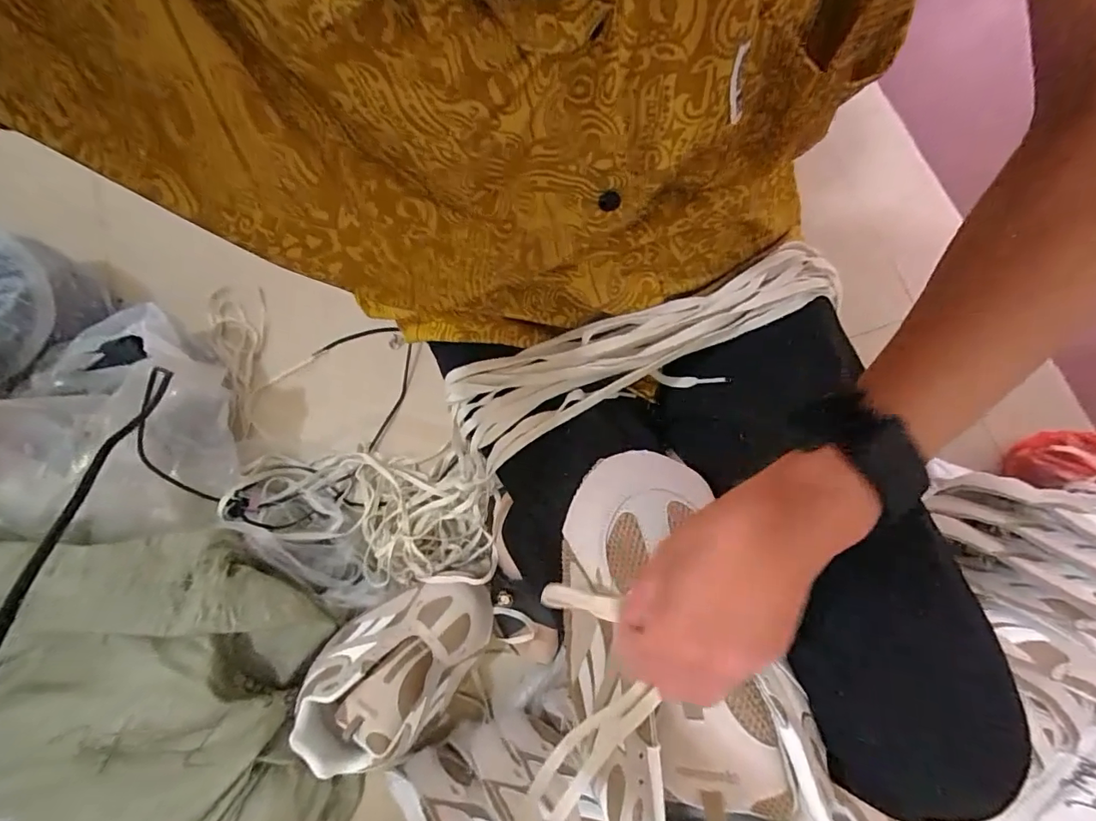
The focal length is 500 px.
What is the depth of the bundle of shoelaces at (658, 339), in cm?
38.8
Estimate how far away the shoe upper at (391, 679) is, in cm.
58.4
